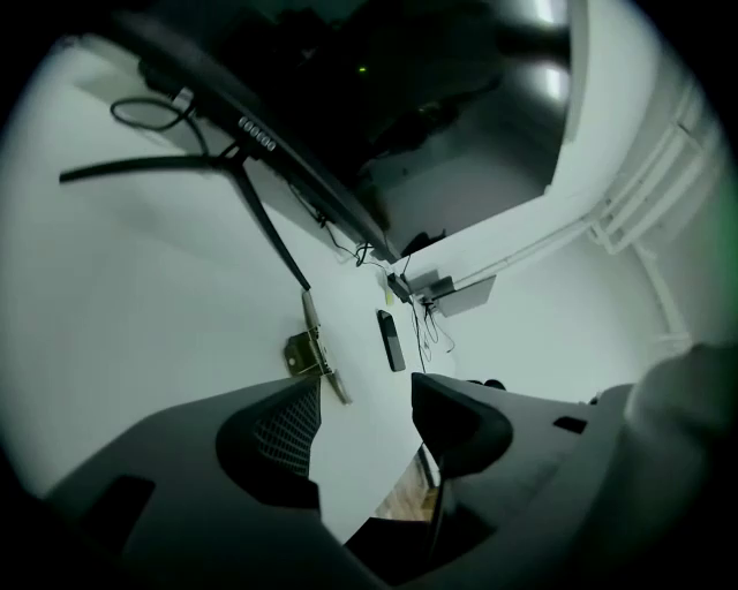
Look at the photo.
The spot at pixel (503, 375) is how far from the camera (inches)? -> 50.5in
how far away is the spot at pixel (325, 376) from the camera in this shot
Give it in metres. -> 0.219m
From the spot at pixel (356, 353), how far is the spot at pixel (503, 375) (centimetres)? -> 174.1cm
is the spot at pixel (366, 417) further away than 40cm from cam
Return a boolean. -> false
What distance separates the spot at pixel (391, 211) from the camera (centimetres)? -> 23.5cm
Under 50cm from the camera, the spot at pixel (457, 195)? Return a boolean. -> true
